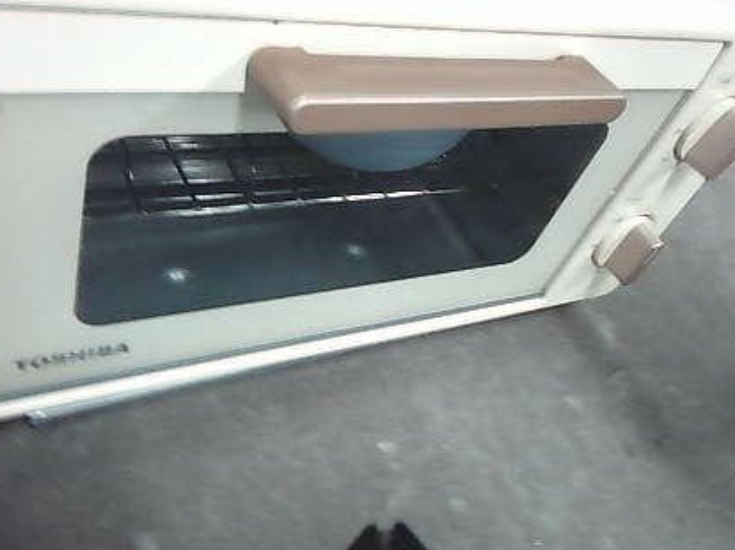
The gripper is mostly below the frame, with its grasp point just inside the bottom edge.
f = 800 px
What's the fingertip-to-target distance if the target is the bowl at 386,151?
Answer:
about 20 centimeters
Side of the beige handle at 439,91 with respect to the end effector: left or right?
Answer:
right
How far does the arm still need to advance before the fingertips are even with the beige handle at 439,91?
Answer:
about 15 centimeters
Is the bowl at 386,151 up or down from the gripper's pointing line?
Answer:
up
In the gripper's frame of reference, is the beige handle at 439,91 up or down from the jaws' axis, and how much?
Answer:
up 6 centimeters
